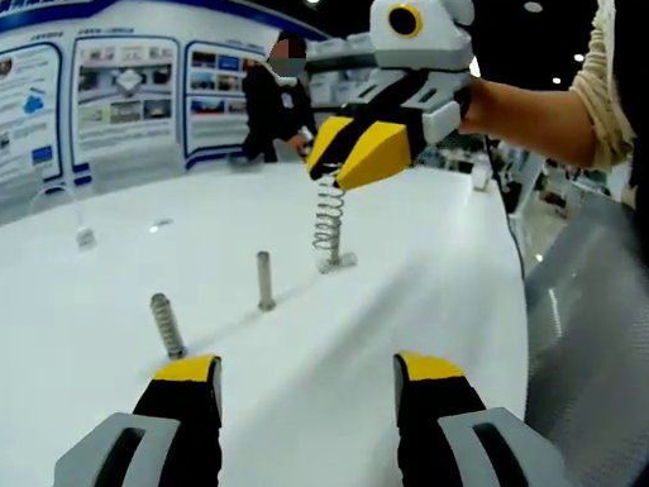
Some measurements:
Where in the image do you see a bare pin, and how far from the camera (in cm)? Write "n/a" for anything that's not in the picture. column 265, row 281, 24.0 centimetres
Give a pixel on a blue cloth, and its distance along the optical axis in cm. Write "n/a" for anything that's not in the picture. n/a
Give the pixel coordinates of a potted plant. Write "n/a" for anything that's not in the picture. n/a
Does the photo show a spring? yes
